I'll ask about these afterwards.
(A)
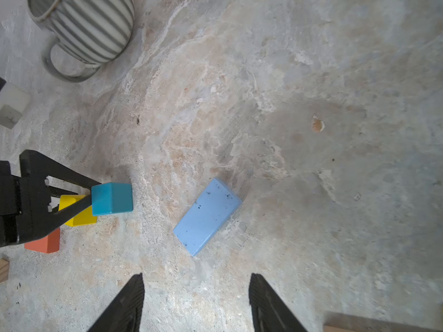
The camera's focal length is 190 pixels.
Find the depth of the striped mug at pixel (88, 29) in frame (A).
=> Roughly 17.6 centimetres from the viewpoint.
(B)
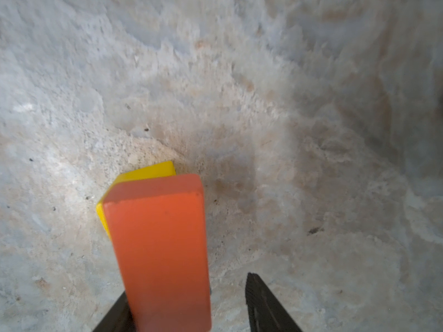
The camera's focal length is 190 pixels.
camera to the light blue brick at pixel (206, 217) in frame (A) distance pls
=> About 15.4 centimetres from the camera.
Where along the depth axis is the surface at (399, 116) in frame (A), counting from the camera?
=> About 14.1 centimetres from the camera.
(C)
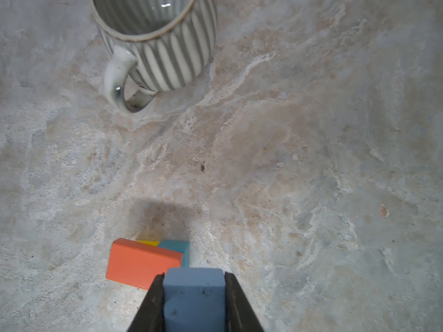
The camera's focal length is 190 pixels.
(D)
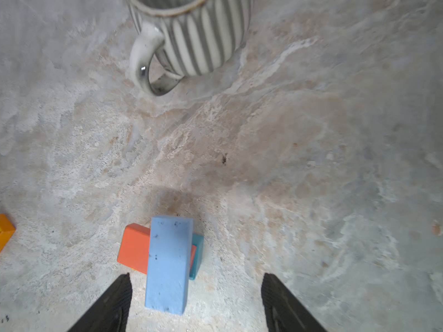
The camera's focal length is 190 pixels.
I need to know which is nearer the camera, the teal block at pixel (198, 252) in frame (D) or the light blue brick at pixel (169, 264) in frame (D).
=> Going with the light blue brick.
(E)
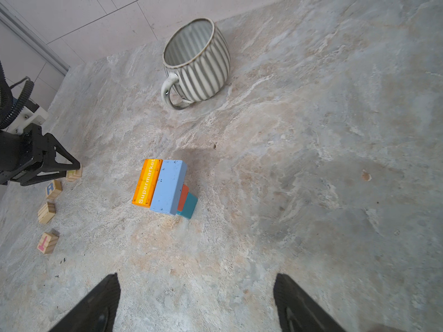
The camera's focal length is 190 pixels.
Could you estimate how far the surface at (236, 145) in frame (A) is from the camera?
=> It's about 17.1 centimetres away.
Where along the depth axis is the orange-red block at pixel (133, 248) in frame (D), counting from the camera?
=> Its depth is about 13.9 centimetres.
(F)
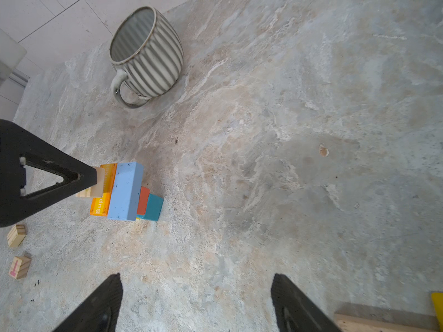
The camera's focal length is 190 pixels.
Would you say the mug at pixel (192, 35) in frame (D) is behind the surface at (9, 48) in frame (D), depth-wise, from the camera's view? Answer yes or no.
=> No.
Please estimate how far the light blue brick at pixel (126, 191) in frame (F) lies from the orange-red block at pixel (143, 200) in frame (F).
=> Estimated: 2.3 centimetres.
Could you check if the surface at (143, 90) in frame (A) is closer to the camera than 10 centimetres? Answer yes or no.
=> No.
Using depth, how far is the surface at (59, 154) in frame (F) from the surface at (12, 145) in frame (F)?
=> ~3.3 centimetres
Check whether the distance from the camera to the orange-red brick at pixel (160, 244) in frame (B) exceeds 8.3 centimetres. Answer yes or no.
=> No.
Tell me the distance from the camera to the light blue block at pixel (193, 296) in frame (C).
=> Close to 7.7 centimetres.
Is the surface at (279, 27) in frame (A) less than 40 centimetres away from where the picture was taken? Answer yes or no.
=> Yes.
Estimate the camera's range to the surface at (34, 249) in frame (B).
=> About 8.8 centimetres from the camera.
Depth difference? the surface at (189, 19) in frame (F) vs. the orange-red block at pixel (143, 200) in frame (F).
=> Around 14.0 centimetres deeper.
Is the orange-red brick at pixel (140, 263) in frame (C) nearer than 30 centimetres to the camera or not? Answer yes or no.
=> Yes.
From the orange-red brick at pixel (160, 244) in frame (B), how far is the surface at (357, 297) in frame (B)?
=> Around 18.4 centimetres.
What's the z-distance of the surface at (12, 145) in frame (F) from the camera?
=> Around 11.0 centimetres.
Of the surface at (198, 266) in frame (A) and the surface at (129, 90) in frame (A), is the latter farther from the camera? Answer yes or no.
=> Yes.
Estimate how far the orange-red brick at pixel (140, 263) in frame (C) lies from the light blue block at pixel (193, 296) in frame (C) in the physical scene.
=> roughly 8.5 centimetres
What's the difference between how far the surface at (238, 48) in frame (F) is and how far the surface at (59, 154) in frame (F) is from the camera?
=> Close to 14.2 centimetres.
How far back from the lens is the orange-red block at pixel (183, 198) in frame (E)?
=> It's 22.6 centimetres away.
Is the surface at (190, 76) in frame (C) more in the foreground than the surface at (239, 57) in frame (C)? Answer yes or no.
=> Yes.
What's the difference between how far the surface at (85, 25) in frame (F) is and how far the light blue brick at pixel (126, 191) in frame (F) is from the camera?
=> The surface at (85, 25) in frame (F) is 23.5 centimetres farther back.
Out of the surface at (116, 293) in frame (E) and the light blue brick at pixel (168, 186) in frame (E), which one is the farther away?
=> The farther one is the light blue brick at pixel (168, 186) in frame (E).
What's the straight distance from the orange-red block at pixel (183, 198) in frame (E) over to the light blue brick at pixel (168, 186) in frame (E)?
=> It comes to 2.8 centimetres.
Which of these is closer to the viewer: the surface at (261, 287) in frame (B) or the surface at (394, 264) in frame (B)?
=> Going with the surface at (261, 287) in frame (B).
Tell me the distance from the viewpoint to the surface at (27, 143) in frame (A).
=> Depth: 28.0 centimetres.
